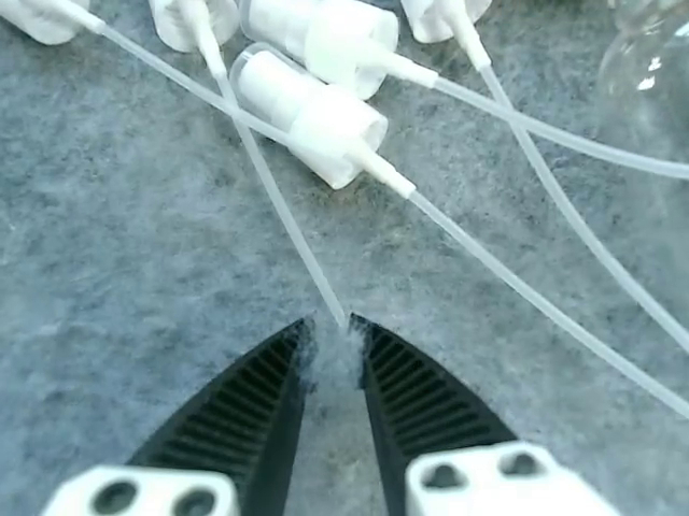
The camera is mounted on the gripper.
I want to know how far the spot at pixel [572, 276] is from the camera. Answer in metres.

about 0.132m

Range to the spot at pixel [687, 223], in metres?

about 0.132m

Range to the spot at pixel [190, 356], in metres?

about 0.135m

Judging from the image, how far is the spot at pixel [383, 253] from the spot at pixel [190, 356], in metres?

about 0.061m

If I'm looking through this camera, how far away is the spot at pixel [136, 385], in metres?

about 0.134m

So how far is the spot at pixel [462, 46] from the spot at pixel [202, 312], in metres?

about 0.102m

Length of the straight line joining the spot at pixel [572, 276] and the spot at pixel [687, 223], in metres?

about 0.034m

